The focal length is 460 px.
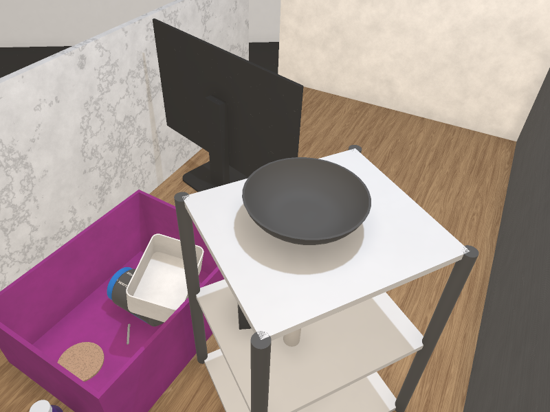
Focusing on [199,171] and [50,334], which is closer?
[50,334]

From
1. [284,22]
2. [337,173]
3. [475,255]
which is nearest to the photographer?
[475,255]

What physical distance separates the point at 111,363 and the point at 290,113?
2.097 feet

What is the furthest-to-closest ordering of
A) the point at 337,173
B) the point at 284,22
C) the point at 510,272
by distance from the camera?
1. the point at 284,22
2. the point at 510,272
3. the point at 337,173

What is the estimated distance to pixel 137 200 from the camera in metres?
1.059

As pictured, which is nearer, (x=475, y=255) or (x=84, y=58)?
(x=475, y=255)

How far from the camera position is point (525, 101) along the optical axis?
1.505 meters

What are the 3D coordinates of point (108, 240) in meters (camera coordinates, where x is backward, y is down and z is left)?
(-1.026, 0.077, 0.370)

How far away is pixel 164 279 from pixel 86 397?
11.23 inches

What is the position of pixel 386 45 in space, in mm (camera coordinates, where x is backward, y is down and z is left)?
(-1607, -561, -390)

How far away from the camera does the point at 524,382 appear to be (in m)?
0.563

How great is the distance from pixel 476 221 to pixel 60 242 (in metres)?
1.155

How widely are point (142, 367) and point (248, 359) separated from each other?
0.657 feet

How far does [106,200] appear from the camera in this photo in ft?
4.601

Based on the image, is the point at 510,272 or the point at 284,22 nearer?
the point at 510,272

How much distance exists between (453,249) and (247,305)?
275 millimetres

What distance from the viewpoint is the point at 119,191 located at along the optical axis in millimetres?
1444

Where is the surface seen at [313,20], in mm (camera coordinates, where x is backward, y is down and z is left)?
(-1676, -678, -139)

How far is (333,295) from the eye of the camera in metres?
0.526

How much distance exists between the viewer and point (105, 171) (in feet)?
4.443

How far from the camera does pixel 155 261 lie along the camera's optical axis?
978 millimetres

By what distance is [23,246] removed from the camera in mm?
1169

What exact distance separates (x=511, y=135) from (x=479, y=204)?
41.9 cm
